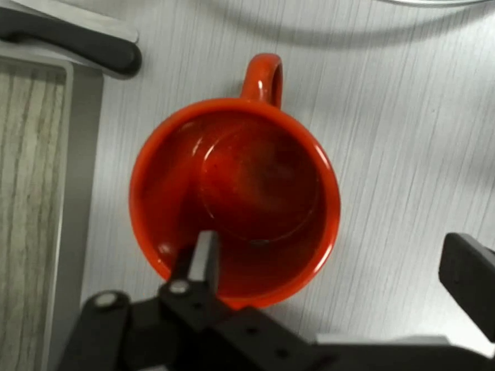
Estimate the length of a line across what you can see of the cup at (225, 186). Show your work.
Physical span: about 8.9 cm
Edge pixels: (187, 106), (281, 301)
Apparent span = sqrt((281 - 187)^2 + (301 - 106)^2) = 216 px
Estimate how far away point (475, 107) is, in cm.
21.9
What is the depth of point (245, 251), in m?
0.226
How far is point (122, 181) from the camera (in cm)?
27.0
